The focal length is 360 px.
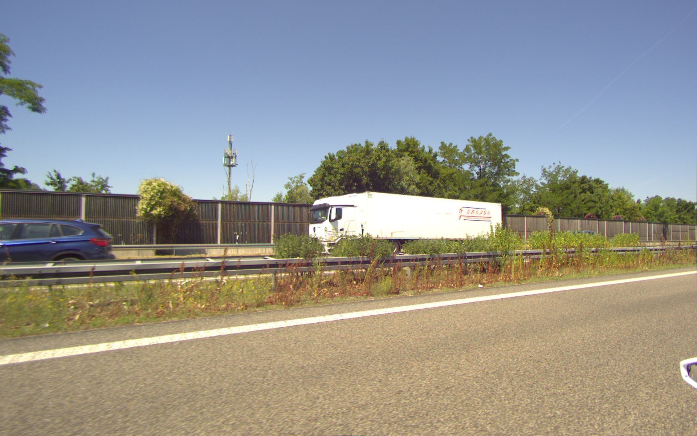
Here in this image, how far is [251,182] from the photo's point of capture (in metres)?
38.6

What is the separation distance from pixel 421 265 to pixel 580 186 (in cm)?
5789

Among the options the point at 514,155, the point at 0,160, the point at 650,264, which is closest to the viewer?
the point at 650,264

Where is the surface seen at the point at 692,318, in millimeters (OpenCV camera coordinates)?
(5722, 1569, 5993)

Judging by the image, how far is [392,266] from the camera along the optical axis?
373 inches

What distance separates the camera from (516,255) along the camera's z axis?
10827mm

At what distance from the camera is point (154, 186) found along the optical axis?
23163 millimetres

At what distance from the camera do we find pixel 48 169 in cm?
2918

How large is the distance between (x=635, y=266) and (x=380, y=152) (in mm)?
25061

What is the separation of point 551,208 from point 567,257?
45623 millimetres

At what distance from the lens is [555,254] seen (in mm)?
12186

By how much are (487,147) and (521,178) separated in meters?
23.4

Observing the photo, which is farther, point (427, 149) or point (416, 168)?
point (427, 149)

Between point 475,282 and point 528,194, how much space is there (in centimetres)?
5532

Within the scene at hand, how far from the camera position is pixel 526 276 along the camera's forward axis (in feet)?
33.7

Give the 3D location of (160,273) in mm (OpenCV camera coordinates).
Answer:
(-3597, 959, 6757)

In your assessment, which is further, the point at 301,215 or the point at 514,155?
the point at 514,155

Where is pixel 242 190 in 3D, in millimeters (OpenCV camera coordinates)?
(-11261, -2973, 36991)

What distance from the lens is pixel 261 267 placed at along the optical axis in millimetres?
7714

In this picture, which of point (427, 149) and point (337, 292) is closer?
point (337, 292)

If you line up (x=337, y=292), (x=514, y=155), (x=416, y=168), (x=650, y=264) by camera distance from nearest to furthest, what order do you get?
(x=337, y=292) < (x=650, y=264) < (x=416, y=168) < (x=514, y=155)

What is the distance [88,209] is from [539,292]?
25.2 meters

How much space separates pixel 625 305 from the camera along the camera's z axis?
274 inches
